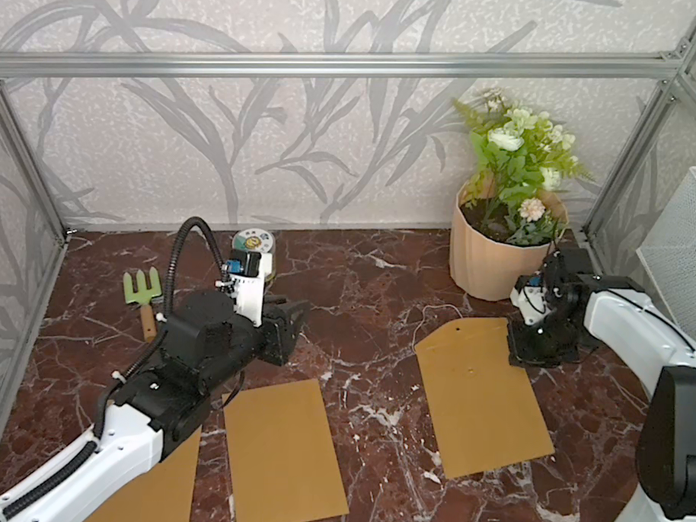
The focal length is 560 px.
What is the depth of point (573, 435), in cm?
93.4
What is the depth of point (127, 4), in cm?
90.3
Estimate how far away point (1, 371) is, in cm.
105.5
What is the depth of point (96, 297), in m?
1.114
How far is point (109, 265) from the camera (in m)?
1.169
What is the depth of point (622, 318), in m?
0.620
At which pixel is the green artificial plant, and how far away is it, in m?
(524, 161), 0.928 m
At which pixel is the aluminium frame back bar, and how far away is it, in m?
(668, 65), 0.953 m
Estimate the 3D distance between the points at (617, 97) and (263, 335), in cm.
82.6
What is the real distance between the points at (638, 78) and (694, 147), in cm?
15.5
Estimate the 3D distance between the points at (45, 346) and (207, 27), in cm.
64.3
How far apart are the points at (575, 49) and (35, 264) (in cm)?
112.3
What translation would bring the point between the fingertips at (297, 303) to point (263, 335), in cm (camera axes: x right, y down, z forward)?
-4.2, 3.5, -8.6
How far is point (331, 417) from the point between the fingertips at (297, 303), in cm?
26.7
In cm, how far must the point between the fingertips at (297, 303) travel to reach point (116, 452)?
33.1
